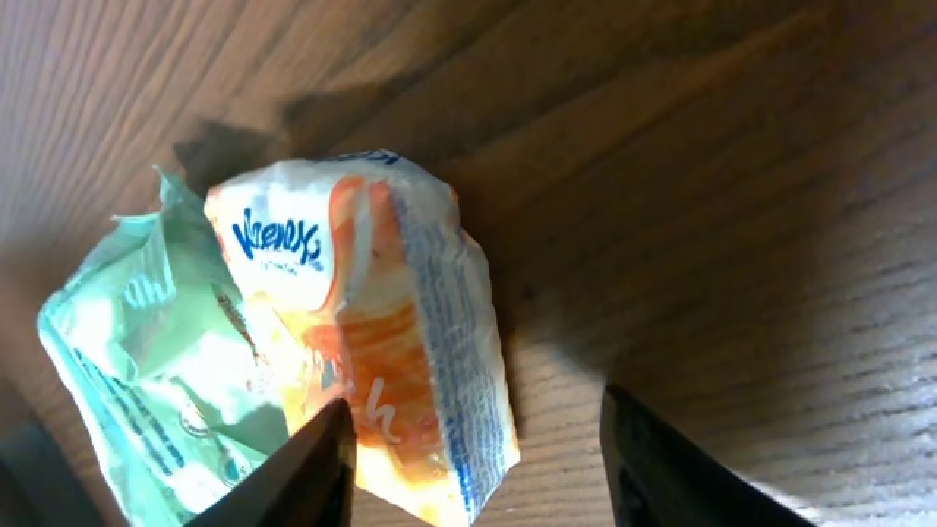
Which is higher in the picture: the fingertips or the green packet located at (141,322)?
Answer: the green packet located at (141,322)
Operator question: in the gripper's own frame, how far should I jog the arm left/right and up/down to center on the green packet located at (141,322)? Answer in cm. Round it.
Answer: left by 6 and up by 2
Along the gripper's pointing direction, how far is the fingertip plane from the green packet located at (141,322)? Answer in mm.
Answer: 6
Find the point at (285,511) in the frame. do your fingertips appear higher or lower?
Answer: higher
